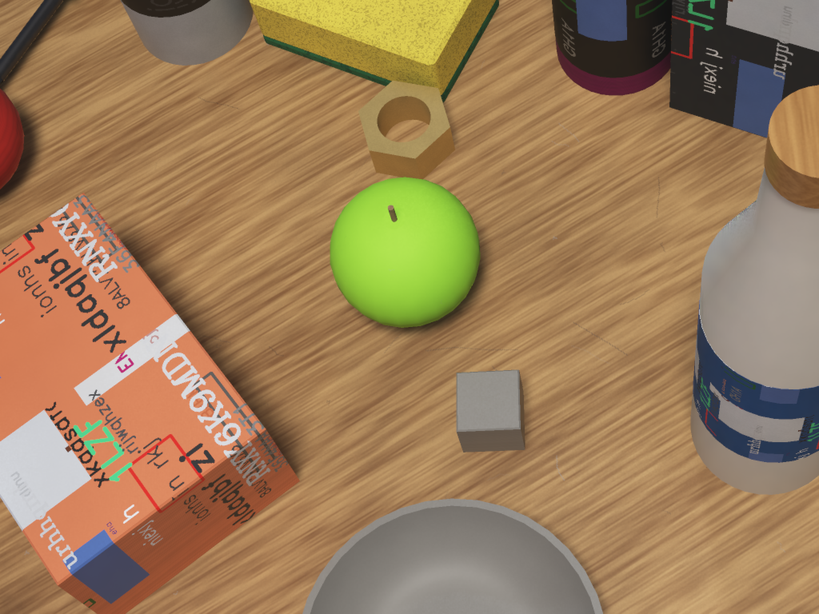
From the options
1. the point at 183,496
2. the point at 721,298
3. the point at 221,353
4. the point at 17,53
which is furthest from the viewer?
the point at 17,53

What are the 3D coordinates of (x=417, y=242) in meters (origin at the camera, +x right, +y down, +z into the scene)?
(0.003, -0.026, 0.608)

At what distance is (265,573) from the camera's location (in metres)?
0.617

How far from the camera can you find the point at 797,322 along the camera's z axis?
465 mm

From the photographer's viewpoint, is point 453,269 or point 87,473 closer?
point 87,473

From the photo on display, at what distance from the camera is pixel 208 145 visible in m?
0.712

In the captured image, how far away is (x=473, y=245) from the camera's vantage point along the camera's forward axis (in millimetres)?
625

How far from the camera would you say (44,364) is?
0.600 meters

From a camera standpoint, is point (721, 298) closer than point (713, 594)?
Yes

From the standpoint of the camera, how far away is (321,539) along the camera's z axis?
0.620 metres

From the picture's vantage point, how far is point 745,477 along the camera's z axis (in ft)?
1.931

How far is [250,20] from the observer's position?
73.9 centimetres

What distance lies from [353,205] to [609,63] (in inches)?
5.48

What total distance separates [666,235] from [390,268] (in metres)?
0.132

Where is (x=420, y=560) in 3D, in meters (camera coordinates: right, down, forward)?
(0.004, 0.103, 0.602)

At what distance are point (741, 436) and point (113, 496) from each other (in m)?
0.240

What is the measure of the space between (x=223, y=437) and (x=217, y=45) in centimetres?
23.5
